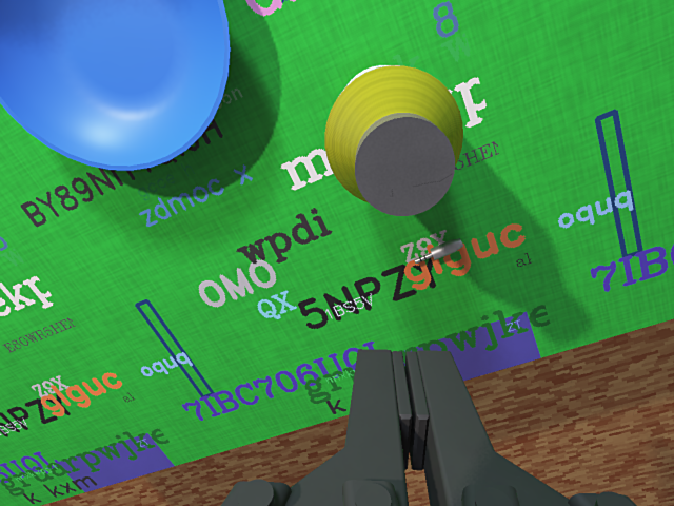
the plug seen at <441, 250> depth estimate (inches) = 12.1
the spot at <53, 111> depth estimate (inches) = 10.8
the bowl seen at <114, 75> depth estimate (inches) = 10.8
